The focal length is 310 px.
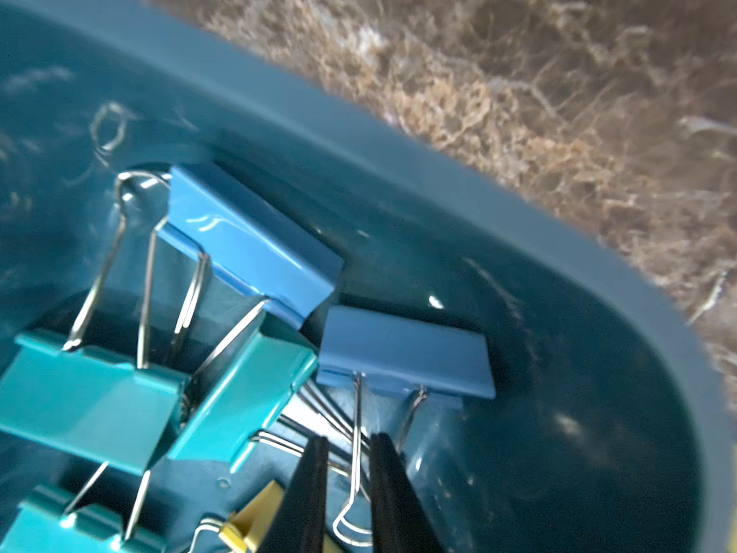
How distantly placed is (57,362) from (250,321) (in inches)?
2.34

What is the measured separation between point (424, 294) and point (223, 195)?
0.067m

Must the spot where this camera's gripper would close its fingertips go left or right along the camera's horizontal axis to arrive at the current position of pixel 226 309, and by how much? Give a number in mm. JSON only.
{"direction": "left", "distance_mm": 39}

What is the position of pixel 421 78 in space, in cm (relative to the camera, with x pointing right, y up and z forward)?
(1.6, 5.7, 9.8)

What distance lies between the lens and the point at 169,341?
0.100 m

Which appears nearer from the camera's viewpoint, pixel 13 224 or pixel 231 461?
pixel 13 224

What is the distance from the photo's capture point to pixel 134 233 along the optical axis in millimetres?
89

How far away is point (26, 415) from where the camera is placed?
8.3cm

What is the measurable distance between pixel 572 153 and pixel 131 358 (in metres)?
0.156

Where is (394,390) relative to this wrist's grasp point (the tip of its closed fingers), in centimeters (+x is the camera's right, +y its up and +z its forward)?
(1.6, 1.6, 0.9)

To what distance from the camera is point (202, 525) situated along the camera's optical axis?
0.118 metres

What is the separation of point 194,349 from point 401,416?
2.98 inches

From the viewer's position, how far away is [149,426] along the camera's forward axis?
0.303ft

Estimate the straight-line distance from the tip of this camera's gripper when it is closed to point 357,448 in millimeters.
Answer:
18

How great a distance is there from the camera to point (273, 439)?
0.361 feet

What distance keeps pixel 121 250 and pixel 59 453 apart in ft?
0.265

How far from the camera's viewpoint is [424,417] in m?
0.114

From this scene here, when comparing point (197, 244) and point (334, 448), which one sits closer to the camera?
point (197, 244)

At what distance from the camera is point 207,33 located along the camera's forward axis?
9.0 centimetres

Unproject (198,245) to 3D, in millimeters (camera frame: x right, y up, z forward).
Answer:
(-48, 8, 83)

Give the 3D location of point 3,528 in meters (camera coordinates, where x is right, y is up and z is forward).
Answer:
(-0.137, -0.088, 0.105)

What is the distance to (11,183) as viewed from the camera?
2.74 inches

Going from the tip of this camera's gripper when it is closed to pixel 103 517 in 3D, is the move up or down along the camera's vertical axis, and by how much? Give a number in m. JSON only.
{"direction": "down", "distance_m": 0.031}

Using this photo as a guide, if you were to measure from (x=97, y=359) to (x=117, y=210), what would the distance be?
44 mm
